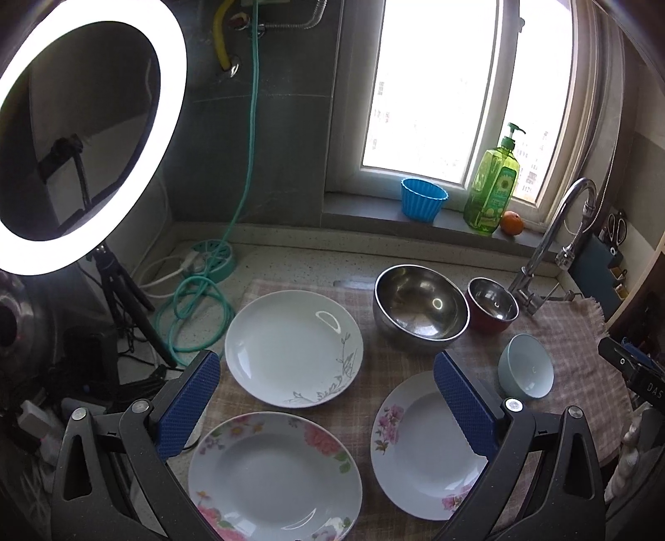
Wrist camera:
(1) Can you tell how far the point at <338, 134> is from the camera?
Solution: Around 50.8 cm.
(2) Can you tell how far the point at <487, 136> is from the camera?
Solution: Around 47.7 cm.
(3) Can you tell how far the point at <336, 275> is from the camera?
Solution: Around 50.9 cm.
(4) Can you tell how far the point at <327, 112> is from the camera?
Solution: Around 38.2 cm.
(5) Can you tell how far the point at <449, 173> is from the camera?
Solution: Around 58.9 cm.
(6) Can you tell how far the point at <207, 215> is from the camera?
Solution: Around 52.4 cm.
